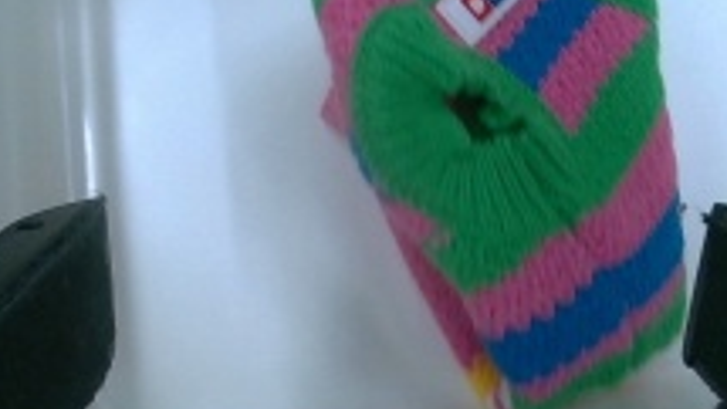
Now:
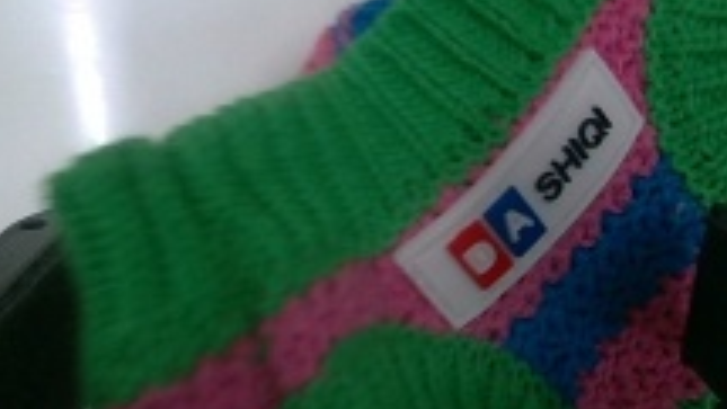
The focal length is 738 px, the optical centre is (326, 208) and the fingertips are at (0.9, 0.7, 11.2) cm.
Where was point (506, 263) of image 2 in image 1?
[490, 9]
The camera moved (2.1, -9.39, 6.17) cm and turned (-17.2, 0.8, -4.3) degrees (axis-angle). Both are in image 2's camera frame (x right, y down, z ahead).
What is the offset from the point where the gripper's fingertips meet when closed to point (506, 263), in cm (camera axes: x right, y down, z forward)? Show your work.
In image 1: (490, 9)
Lens distortion: small
Without the rotation = (490, 9) rotated by (17.2, -0.8, 4.3) degrees = (527, -242)
Shift in y = -242 - 263 = -505 px
Pixels from centre = -242 - 208 = -450 px
Depth = (focal length · move down - pixels from centre · move ahead) / shift = (738 · (-9.39) - (-450) · 6.17) / (-505) = (-6929.82 - (-2776.5)) / (-505) = -4153.32 / (-505) = 8.2 cm
Right of the camera = (x - centre x) · depth / focal length = (506 - 326) · 8.2 / 738 = 2.0 cm
Down from the camera = (y - centre y) · depth / focal length = (263 - 208) · 8.2 / 738 = 0.6 cm
From the fingertips = (right, down, depth) - fingertips = (2.0, 0.6, 8.2) - (0.9, 0.7, 11.2) = (1.1, -0.1, -3.0) cm
Between the fingers? maybe
